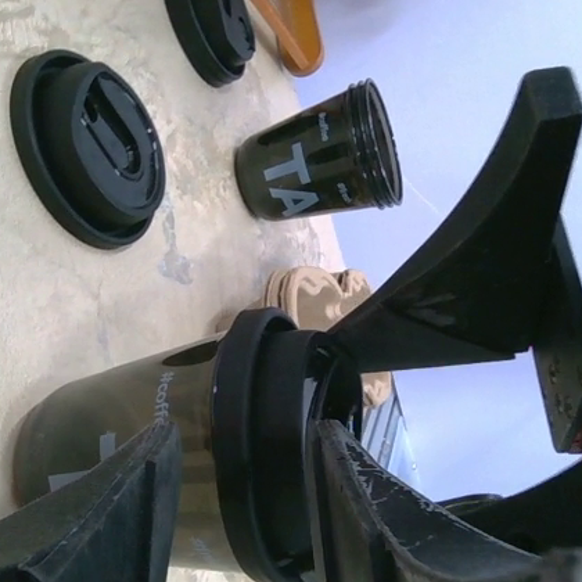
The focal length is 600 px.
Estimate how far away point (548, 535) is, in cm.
11.3
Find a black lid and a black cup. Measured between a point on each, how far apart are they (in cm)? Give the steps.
Black lid: at (82, 122), depth ≈ 24.3 cm
Black cup: at (313, 164), depth ≈ 40.1 cm
Gap in the image plane ≈ 10.8 cm
Depth gap = 40.1 - 24.3 = 15.8 cm
Distance = sqrt(gap in the image plane^2 + depth gap^2) = sqrt(10.8^2 + 15.8^2) = 19.1 cm
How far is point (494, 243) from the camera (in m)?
0.164
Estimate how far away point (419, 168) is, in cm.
65.6
